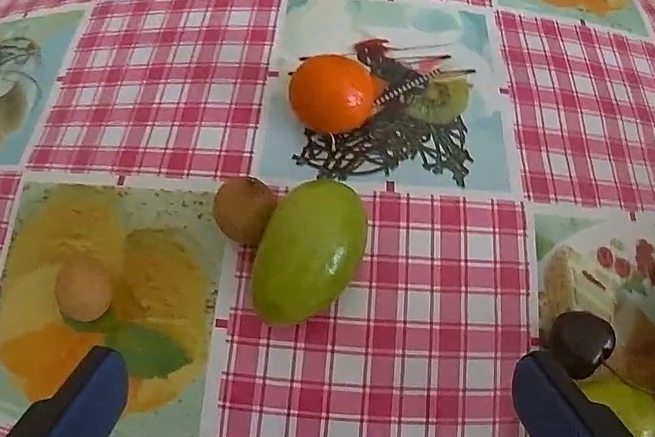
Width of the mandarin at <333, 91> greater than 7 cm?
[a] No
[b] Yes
a
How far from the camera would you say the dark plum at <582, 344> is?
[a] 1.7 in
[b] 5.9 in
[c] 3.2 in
b
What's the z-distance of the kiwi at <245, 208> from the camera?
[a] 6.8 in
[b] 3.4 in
a
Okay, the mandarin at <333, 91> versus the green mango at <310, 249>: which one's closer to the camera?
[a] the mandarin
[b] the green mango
b
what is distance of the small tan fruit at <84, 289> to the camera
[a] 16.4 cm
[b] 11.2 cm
a
